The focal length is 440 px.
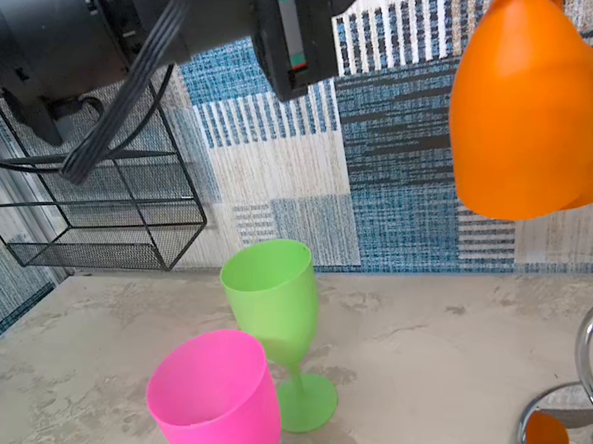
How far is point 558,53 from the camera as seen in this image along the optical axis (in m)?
0.238

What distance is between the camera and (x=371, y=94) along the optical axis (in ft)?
1.861

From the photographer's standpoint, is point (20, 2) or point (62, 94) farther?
point (62, 94)

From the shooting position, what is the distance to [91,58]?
18.1 centimetres

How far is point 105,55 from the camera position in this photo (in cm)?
18.2

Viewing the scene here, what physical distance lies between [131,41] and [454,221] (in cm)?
50.5

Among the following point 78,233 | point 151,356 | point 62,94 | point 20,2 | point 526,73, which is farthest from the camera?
point 78,233

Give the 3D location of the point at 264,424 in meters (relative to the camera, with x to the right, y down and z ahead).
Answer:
(-0.021, 0.125, 0.274)

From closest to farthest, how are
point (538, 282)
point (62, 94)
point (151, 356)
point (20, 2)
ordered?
point (20, 2) → point (62, 94) → point (538, 282) → point (151, 356)

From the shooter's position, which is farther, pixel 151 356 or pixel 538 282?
pixel 151 356

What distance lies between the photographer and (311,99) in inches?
23.37

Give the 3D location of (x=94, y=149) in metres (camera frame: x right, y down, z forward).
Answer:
(-0.084, -0.027, 0.185)

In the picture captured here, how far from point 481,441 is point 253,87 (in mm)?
478

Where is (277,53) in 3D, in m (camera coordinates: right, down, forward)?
(-0.008, -0.065, 0.195)

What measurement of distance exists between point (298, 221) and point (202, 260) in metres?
0.209

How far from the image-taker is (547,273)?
58.0 centimetres

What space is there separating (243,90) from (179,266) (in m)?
0.334

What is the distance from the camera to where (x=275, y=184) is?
26.35 inches

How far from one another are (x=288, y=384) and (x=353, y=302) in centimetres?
15.5

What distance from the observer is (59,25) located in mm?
171

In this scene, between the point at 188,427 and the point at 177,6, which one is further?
the point at 188,427

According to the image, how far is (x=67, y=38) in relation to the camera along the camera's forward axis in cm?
17.3

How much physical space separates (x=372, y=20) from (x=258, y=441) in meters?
0.443
